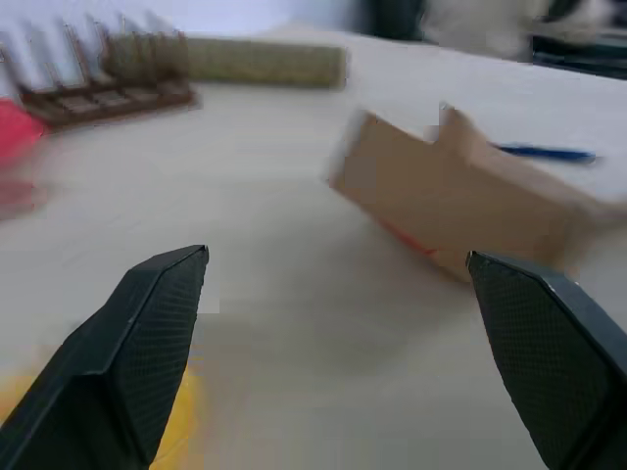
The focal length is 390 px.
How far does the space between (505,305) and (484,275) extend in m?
0.013

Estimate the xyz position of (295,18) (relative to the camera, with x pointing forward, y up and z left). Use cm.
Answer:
(86.8, 49.6, 4.1)

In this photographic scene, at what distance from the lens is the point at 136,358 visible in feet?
0.204

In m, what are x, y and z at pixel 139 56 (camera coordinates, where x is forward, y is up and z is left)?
(0.535, 0.253, 0.243)

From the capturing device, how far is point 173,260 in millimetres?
82

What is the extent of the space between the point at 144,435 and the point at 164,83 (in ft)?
1.768

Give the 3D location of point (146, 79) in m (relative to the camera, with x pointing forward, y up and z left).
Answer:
(0.519, 0.213, 0.226)

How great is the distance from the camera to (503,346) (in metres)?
0.085

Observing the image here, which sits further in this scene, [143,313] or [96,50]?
[96,50]

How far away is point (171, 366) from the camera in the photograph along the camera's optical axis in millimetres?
75

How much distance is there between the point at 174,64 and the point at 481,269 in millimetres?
575

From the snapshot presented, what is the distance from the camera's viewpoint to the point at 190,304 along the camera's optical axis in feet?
0.288

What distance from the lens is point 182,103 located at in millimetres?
493

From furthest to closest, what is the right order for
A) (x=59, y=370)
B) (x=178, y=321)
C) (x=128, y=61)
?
(x=128, y=61), (x=178, y=321), (x=59, y=370)

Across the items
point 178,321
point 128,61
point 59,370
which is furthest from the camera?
point 128,61

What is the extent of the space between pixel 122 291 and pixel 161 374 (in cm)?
1.7

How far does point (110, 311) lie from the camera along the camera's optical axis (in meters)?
0.065

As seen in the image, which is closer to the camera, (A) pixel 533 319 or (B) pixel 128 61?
(A) pixel 533 319

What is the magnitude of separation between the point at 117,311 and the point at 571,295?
0.263 ft

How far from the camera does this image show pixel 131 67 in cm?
53.1

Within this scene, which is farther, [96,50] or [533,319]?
[96,50]

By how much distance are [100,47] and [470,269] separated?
653mm

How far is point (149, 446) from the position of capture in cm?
6.6
